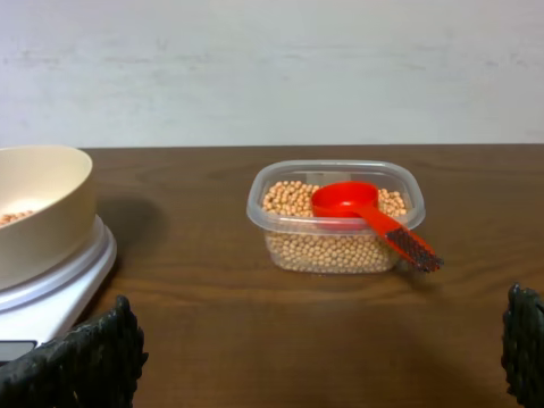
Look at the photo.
Left or right: which way must the jaws travel to line up with the red scoop near (345, 199)?
Right
Left of the end effector or right of it, where's the bowl near (17, 180)?
Left
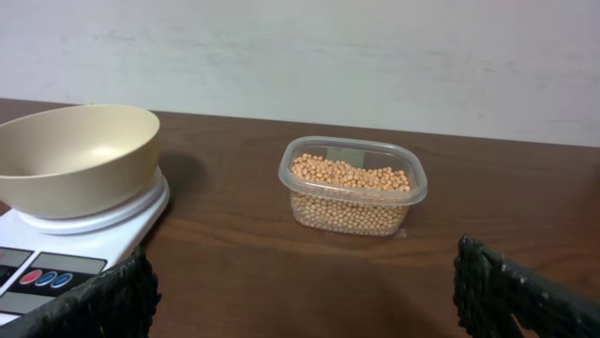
Left or right: which way must the jaws travel to line up with the bowl near (80, 150)?
Left
Left of the end effector or right of it, where's the scale near (57, 252)?
Left
